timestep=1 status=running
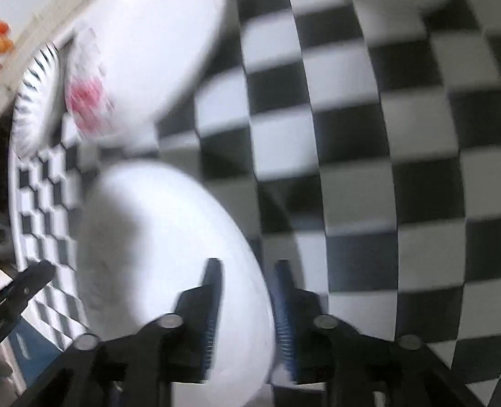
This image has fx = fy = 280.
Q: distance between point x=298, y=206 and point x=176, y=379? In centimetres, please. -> 12.3
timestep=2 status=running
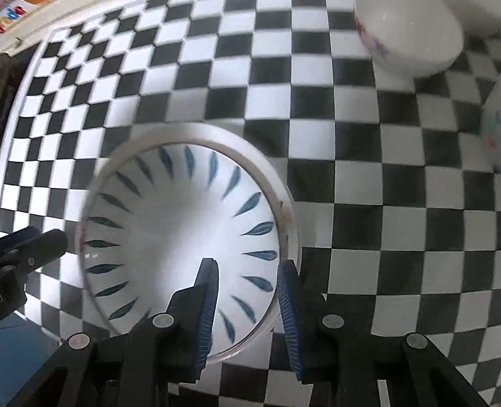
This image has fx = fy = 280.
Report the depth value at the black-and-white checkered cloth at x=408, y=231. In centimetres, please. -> 21.1
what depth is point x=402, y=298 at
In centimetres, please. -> 20.5
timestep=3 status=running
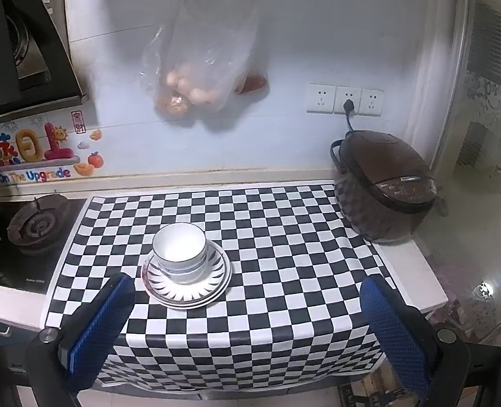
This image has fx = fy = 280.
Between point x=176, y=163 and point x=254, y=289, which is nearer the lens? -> point x=254, y=289
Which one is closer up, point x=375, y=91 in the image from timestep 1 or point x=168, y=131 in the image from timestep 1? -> point x=375, y=91 in the image from timestep 1
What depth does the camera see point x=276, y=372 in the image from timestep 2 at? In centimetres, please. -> 21.5
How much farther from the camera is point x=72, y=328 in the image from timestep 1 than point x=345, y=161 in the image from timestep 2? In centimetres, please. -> 7.5
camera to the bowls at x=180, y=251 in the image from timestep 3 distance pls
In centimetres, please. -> 54.0
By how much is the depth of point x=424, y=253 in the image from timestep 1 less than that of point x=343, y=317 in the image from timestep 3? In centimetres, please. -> 41.5
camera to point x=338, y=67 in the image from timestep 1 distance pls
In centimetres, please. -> 15.2
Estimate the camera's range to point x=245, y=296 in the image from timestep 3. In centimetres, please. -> 59.9
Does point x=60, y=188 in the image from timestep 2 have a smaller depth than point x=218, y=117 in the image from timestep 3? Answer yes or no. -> Yes
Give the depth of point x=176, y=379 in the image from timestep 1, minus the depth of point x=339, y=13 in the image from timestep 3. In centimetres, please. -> -56.5
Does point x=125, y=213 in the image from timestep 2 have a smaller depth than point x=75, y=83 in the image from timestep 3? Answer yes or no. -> Yes
